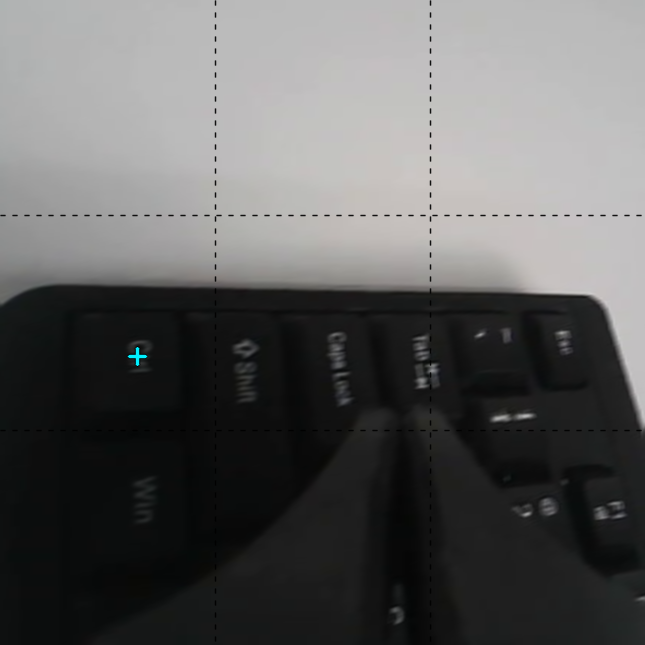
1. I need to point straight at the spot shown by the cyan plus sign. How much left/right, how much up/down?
left by 0.046 meters, up by 0.017 meters
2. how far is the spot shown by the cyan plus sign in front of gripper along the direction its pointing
roughly 0.018 meters
